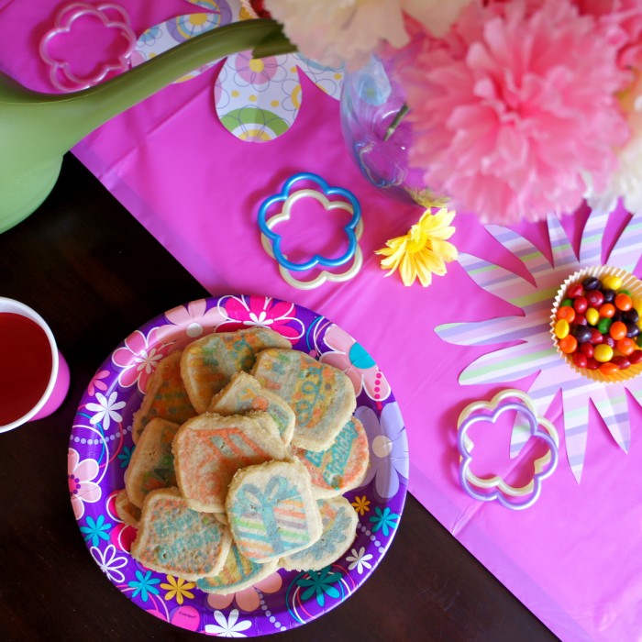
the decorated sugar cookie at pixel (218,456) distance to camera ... 0.582 metres
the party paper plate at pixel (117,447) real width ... 0.221 metres
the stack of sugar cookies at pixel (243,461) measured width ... 0.154 metres
